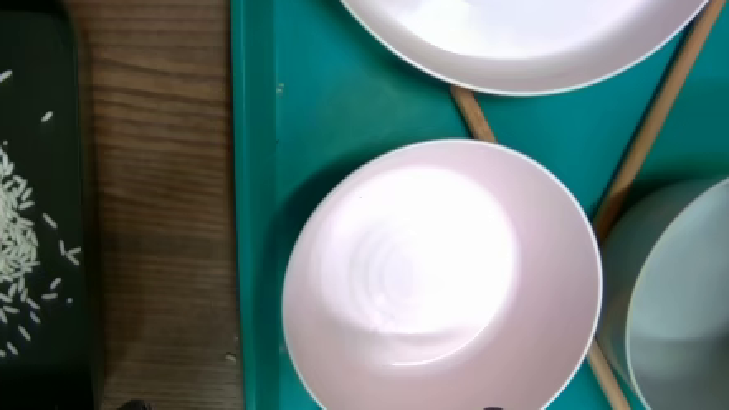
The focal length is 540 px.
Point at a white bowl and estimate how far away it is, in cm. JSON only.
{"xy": [442, 288], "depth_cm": 22.9}
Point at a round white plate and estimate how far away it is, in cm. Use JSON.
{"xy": [523, 17], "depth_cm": 22.0}
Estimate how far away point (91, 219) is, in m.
0.22
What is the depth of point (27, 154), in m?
0.21
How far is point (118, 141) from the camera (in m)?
0.22
